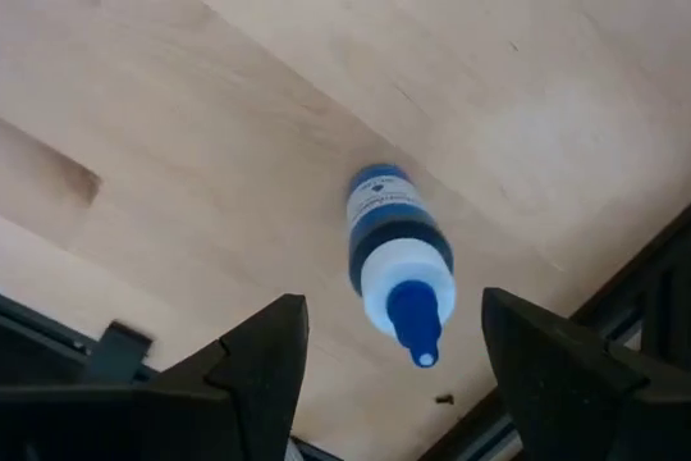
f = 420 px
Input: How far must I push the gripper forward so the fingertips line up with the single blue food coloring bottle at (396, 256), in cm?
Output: 1.9 centimetres
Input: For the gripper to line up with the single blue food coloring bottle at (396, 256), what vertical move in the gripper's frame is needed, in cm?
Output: up by 0.5 centimetres
